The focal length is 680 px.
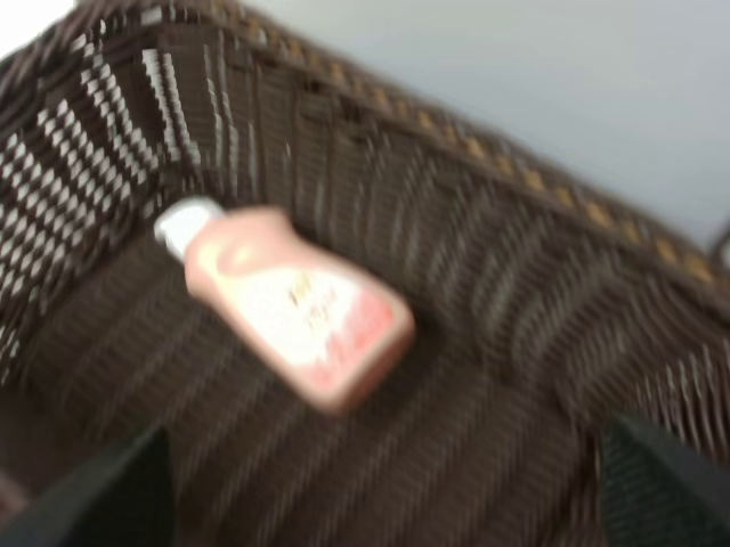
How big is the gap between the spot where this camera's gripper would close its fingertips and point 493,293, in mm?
242

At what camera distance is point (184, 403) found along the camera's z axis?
14.88 inches

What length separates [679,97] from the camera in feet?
1.189

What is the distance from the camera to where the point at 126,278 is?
1.353 feet

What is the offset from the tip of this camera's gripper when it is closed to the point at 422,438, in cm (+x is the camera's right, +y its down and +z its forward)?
(2.7, 5.5, 25.0)

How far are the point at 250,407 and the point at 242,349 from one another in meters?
0.035

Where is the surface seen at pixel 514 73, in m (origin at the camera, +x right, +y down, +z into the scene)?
(0.086, -0.116, 0.392)

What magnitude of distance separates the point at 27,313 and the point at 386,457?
0.218 m

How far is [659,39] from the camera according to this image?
1.180 feet

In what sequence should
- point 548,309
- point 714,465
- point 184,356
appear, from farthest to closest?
point 184,356
point 548,309
point 714,465

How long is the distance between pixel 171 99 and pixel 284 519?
0.793 feet

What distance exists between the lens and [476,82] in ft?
1.313

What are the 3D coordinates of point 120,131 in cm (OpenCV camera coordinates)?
(-13.9, -8.4, 39.6)

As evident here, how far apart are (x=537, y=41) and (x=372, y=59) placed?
99 millimetres

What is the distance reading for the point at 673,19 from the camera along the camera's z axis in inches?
13.92

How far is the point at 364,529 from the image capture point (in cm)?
34.8

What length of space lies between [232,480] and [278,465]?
2.5cm

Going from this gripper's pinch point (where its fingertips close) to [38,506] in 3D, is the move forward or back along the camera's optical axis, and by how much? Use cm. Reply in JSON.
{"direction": "back", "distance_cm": 2.9}

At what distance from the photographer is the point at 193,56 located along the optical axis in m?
0.379

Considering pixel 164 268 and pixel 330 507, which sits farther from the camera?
pixel 164 268

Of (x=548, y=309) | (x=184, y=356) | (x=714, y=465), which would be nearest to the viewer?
(x=714, y=465)

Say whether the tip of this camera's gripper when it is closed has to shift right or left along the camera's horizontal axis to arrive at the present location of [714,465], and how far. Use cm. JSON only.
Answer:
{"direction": "right", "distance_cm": 4.3}

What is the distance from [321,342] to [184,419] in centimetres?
9.6

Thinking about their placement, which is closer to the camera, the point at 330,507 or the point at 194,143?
the point at 330,507

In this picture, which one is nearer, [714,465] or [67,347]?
[714,465]

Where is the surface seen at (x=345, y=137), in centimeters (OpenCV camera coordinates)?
(-0.9, -7.3, 35.3)

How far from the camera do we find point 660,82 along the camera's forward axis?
1.197ft
